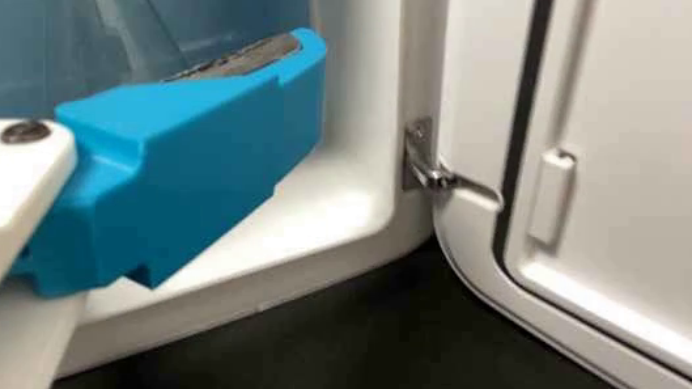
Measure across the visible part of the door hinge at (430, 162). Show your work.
Physical size ≈ 2.8 cm
Edge pixels: (430, 190), (432, 119)
Size in pixels = √((432 - 430)² + (190 - 119)²) = 71 px
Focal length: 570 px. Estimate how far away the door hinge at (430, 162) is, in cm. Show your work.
Depth = focal length · physical size / size in pixels = 570 · 2.8 / 71 = 22.5 cm
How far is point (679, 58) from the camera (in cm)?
15.1
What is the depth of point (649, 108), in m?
0.16
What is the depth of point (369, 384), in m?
0.22
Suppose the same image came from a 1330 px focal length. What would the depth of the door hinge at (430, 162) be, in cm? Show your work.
Depth = focal length · physical size / size in pixels = 1330 · 2.8 / 71 = 52.5 cm
